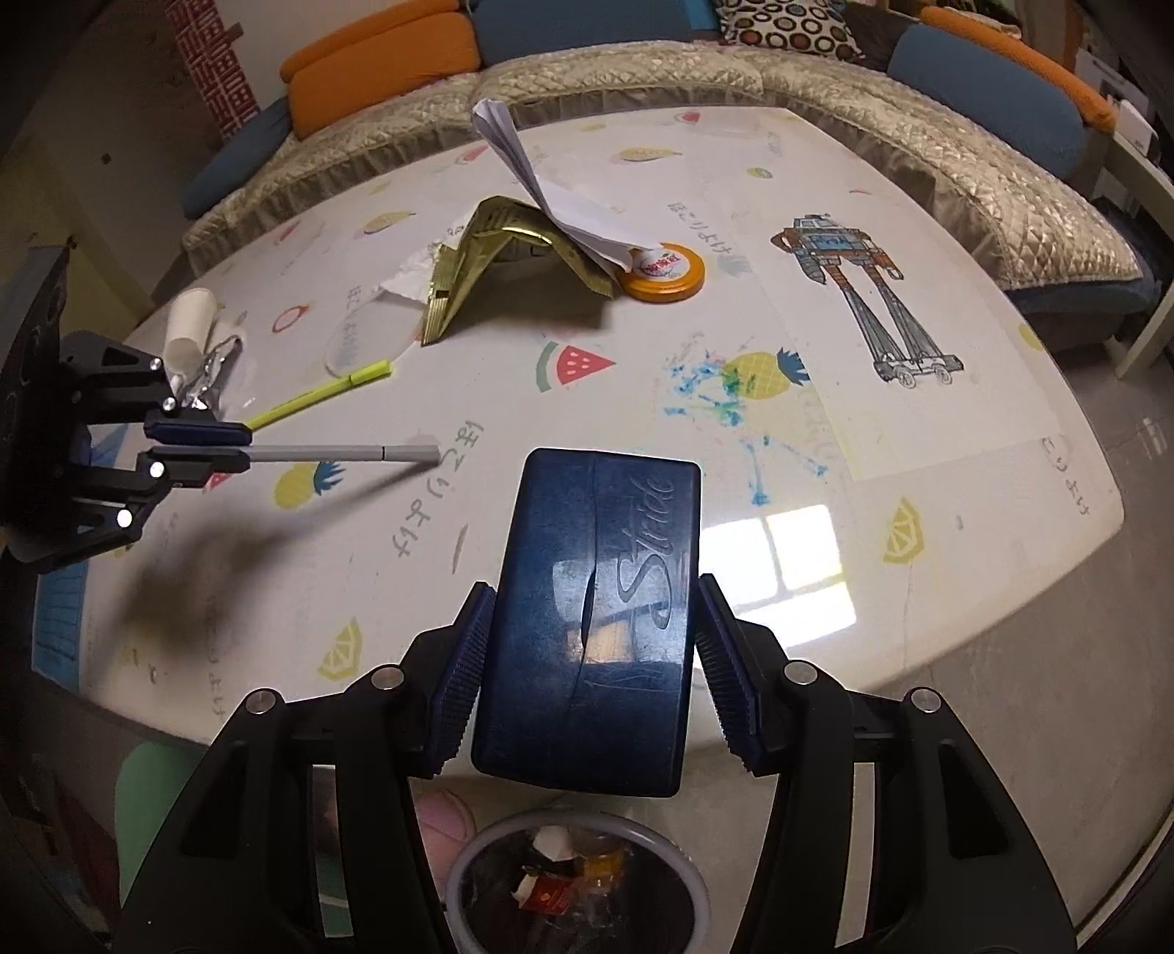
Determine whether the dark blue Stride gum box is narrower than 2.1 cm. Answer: no
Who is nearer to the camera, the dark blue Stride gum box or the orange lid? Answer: the dark blue Stride gum box
